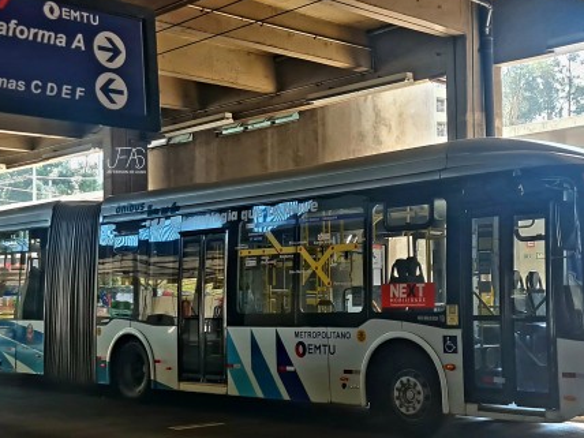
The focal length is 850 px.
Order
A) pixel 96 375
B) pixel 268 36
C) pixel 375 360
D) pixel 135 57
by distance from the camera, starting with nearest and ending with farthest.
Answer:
pixel 135 57
pixel 375 360
pixel 96 375
pixel 268 36

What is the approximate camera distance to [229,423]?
12.2m

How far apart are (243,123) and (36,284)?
8.37 metres

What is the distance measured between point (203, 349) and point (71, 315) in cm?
382

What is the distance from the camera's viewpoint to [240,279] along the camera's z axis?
1284 centimetres

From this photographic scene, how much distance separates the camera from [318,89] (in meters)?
20.8

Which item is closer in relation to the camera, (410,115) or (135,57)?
(135,57)

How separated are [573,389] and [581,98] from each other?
38.5 m

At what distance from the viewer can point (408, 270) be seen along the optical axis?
418 inches

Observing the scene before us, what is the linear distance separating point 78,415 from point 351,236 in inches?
207

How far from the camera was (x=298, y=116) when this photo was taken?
22.0m

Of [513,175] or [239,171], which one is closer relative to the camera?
[513,175]

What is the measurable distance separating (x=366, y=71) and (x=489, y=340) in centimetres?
1070

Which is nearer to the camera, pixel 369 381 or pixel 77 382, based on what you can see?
pixel 369 381

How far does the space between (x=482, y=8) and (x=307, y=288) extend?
793 cm

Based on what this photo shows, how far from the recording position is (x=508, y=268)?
9.78 meters

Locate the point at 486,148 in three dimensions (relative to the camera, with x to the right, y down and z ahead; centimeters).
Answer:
(233, -85, 1019)

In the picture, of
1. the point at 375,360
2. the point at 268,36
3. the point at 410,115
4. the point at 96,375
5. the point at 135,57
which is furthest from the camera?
the point at 410,115

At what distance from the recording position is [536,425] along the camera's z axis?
1167cm

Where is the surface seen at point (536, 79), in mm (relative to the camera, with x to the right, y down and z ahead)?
(12612, -7161, 43883)

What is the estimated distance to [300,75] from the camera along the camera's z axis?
21.2 metres

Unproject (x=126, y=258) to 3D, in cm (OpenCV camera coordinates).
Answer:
(-292, 70, 1504)

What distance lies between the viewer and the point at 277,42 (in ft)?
59.9
